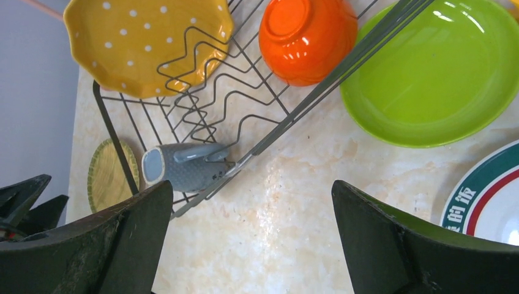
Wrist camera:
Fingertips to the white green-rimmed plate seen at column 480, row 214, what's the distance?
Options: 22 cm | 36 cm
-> 22 cm
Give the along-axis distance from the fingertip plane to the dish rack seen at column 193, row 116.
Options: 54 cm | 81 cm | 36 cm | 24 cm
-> 24 cm
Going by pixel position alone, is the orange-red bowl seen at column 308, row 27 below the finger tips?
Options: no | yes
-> no
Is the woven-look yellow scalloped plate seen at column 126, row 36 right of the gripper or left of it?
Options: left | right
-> left
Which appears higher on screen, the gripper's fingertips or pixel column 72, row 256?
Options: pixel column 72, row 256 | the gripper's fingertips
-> the gripper's fingertips
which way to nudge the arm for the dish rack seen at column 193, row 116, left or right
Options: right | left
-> left
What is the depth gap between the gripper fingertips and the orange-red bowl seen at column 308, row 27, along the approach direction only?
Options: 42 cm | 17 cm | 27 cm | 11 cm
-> 17 cm
